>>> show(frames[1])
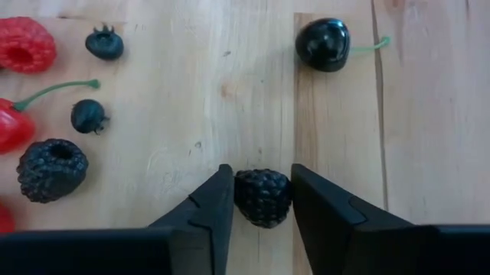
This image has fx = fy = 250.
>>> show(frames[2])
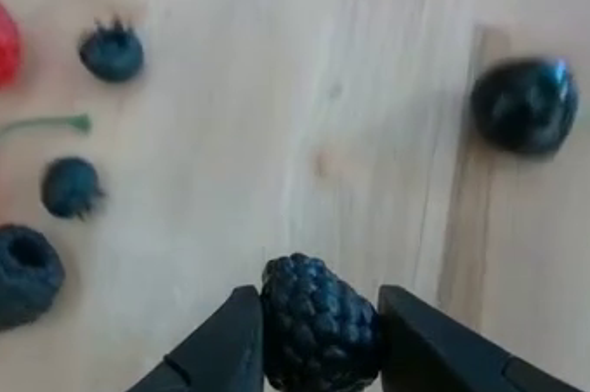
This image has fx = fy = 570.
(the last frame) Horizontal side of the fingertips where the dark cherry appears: right
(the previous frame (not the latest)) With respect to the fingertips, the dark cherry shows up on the right side of the frame.
